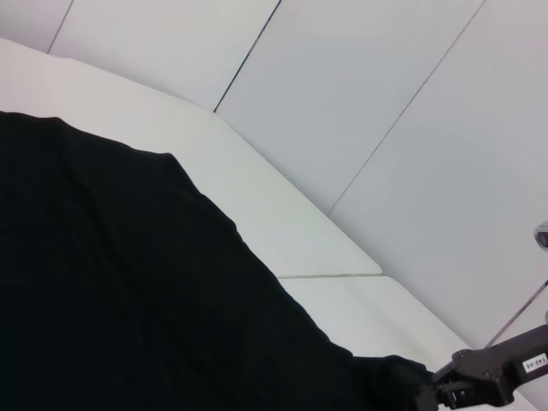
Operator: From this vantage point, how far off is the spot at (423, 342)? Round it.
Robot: That's 31 inches.
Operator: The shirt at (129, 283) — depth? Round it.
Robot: About 19 inches from the camera.
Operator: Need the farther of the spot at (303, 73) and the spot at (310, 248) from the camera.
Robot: The spot at (303, 73) is further.
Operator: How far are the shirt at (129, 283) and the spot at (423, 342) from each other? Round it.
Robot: It's about 20 inches.
